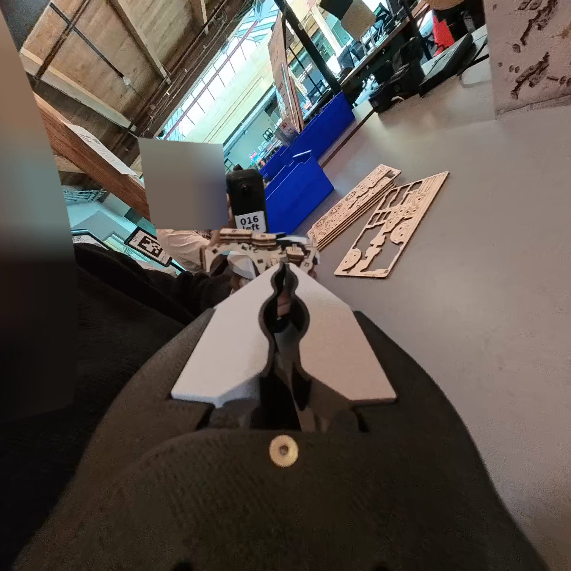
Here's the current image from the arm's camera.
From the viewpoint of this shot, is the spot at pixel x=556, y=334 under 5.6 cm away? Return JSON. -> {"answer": false}
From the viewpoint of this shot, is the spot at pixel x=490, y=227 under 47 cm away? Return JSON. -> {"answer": true}
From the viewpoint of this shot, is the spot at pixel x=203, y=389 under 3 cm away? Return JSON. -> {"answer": false}
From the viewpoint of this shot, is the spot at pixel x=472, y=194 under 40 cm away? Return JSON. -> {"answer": true}
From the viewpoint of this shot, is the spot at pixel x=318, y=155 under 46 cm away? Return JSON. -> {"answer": false}
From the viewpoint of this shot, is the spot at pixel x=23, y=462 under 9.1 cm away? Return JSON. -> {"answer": false}
